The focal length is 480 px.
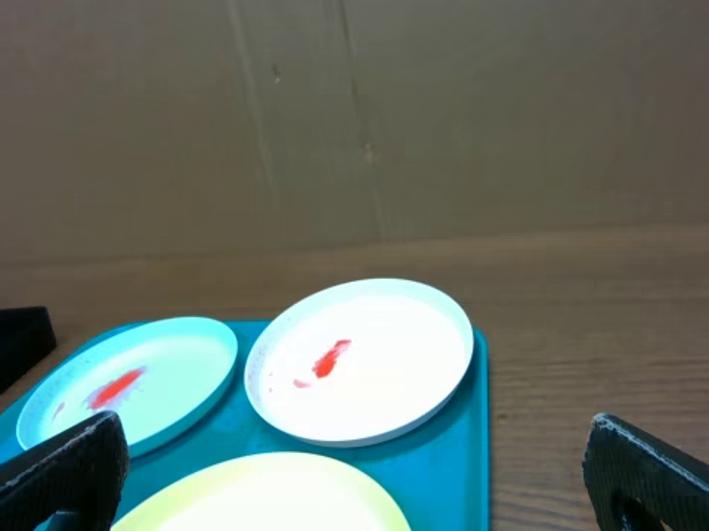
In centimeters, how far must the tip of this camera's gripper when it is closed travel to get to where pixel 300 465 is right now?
23.1

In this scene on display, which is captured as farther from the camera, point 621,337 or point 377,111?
point 377,111

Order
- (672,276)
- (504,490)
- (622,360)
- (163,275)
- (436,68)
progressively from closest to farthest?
1. (504,490)
2. (622,360)
3. (672,276)
4. (436,68)
5. (163,275)

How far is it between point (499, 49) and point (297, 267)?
0.36 metres

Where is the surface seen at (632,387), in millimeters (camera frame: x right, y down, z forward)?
(198, 87, 339)

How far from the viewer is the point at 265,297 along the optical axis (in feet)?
1.89

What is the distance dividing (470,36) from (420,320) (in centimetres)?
33.1

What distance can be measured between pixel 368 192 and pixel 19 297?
0.56 m

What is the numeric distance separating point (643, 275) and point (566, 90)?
0.717 feet

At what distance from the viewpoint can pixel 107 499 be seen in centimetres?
8.9

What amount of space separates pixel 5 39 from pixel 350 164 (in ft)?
1.77

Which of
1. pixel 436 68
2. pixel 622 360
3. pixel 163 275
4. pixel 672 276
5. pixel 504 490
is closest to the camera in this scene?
pixel 504 490

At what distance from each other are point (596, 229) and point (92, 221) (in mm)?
758

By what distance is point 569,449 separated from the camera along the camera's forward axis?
0.988ft

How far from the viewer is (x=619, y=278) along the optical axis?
18.49 inches

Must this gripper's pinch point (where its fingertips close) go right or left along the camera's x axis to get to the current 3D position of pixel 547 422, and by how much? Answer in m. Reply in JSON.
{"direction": "right", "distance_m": 0.131}

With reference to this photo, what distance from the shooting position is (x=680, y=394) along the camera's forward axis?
12.76 inches

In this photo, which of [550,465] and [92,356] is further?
[92,356]

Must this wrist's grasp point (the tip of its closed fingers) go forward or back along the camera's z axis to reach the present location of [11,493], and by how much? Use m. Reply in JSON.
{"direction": "back", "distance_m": 0.030}

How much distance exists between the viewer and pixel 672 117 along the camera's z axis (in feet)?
1.68

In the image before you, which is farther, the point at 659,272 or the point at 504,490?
the point at 659,272

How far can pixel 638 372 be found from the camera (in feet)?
1.15

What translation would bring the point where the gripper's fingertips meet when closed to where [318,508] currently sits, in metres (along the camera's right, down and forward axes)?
(-0.021, 0.110, 0.190)

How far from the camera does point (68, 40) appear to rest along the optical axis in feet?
2.16

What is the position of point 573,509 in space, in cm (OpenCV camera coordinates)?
(12.2, 13.6, 26.5)

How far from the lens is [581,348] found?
1.263ft

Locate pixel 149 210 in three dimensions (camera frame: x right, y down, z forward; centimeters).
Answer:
(-32.0, -8.7, 74.8)
